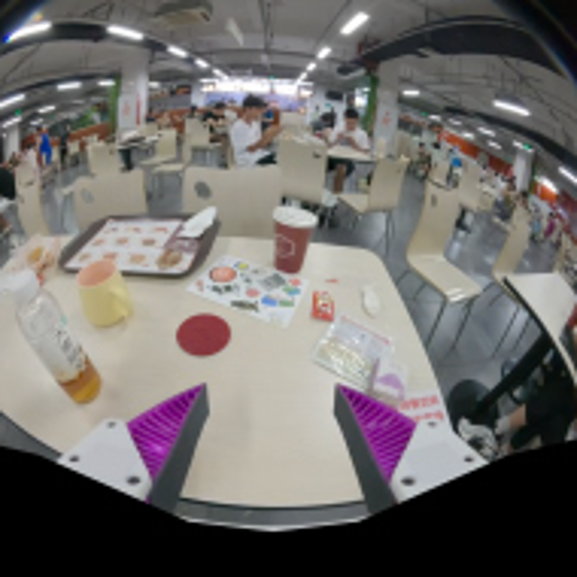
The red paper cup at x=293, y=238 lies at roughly 0.517m from the camera.
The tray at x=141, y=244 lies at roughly 0.592m from the camera.
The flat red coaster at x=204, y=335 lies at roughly 0.413m from the camera.
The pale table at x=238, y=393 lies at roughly 0.340m from the camera.
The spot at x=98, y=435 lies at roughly 0.072m from the camera.
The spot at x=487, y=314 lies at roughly 1.856m from the camera.
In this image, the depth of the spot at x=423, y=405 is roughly 0.346m.
